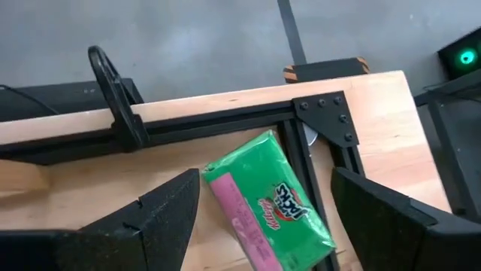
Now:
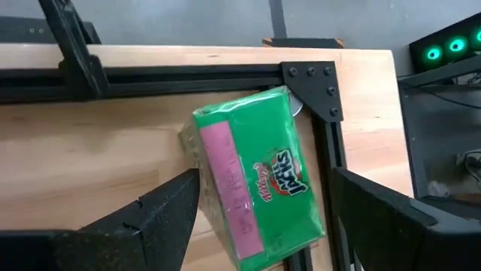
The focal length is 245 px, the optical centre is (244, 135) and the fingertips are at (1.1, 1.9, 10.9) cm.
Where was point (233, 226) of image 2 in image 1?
[252, 254]
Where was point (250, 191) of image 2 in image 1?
[260, 224]
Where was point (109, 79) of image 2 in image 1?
[148, 131]
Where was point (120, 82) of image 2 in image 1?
[157, 133]
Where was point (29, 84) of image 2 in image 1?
[90, 142]
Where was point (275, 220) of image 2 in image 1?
[287, 244]
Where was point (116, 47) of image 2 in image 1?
[152, 104]
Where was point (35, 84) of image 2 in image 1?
[94, 142]
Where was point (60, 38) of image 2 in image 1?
[112, 105]
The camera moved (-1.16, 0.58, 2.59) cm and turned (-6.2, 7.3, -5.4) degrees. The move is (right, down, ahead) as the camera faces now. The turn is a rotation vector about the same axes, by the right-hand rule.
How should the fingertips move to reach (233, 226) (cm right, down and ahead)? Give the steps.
Match in image 1: (252, 254)
Lens distortion: small
With the camera's turn undone = (252, 254) rotated by (6.2, -7.3, 5.4) degrees = (211, 222)
Shift in x = 211 - 233 = -22 px
Pixels from centre = 211 - 244 = -33 px
Depth = (focal length × move right - pixels from centre × move ahead) / shift = (245 × (-1.16) - (-33) × 2.59) / (-22) = (-284.2 - (-85.47)) / (-22) = -198.73 / (-22) = 9.0 cm
Right of the camera = (x - centre x) × depth / focal length = (233 - 244) × 9.0 / 245 = -0.4 cm
Down from the camera = (y - centre y) × depth / focal length = (226 - 135) × 9.0 / 245 = 3.3 cm
Offset = (right, down, depth) - fingertips = (-0.4, 3.3, 9.0) - (1.1, 1.9, 10.9) = (-1.5, 1.4, -1.9) cm
Between the fingers? yes
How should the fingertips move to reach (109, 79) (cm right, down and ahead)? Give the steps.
Match in image 1: (148, 131)
Lens distortion: small, but the parallax is too slight for a reliable depth
Depth by eye ≈ 17.6 cm
Right of the camera = (x - centre x) × depth / focal length = (109 - 244) × 17.6 / 245 = -9.7 cm
Down from the camera = (y - centre y) × depth / focal length = (79 - 135) × 17.6 / 245 = -4.0 cm
Offset = (right, down, depth) - fingertips = (-9.7, -4.0, 17.6) - (1.1, 1.9, 10.9) = (-10.8, -5.9, 6.7) cm
Between the fingers? no
